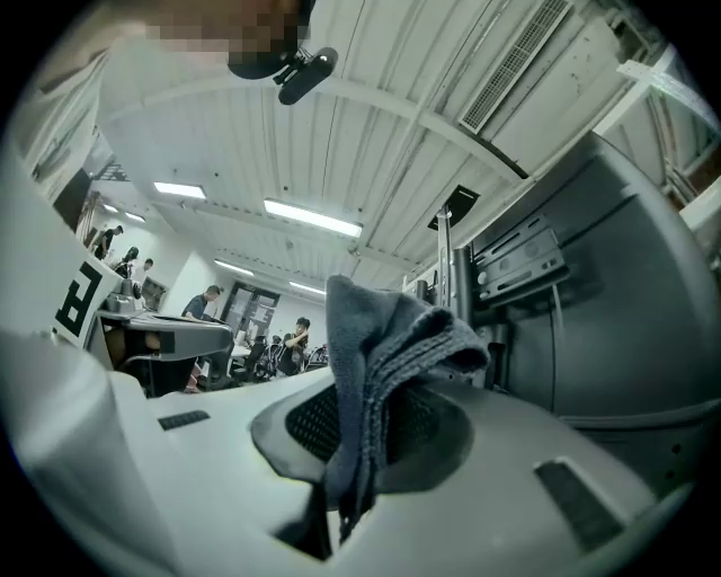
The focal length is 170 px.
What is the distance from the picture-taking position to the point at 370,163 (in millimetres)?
1476

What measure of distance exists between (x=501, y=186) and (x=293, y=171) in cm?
222.3

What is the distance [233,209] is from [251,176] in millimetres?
1022

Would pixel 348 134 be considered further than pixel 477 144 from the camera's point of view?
Yes

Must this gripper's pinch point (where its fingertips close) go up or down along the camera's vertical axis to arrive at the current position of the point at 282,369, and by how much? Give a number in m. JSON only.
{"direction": "down", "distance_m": 1.094}

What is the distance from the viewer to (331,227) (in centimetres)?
187.0

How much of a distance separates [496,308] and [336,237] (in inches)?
100.58

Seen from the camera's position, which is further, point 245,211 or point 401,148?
point 245,211

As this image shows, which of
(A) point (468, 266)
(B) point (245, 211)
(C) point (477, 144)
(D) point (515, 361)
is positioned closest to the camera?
(D) point (515, 361)

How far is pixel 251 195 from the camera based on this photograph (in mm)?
2081

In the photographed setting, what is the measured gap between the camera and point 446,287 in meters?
0.471

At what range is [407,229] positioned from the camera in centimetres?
219.7

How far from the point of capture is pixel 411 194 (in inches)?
66.59

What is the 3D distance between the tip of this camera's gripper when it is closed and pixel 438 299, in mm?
460

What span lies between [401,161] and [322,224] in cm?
106.3

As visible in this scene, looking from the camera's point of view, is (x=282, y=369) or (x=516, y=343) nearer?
(x=516, y=343)

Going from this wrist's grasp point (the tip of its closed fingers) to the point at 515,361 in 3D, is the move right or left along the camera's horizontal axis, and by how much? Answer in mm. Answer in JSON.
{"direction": "right", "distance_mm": 313}

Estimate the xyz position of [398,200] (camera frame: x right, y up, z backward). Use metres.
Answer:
(0.393, 0.963, -1.804)

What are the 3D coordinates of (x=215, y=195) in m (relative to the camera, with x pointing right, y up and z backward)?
(-2.467, 1.489, -2.121)

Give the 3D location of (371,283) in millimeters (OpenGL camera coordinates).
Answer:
(178, 31, -3987)

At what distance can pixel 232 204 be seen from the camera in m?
2.310

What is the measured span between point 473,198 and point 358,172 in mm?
1415

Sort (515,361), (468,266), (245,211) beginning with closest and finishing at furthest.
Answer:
1. (515,361)
2. (468,266)
3. (245,211)

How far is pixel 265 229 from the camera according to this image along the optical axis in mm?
2764

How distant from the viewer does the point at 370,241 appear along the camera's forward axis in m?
2.615

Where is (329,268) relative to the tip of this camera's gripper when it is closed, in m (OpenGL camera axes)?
(-0.748, 0.406, -3.611)

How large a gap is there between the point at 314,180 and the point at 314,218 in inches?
18.48
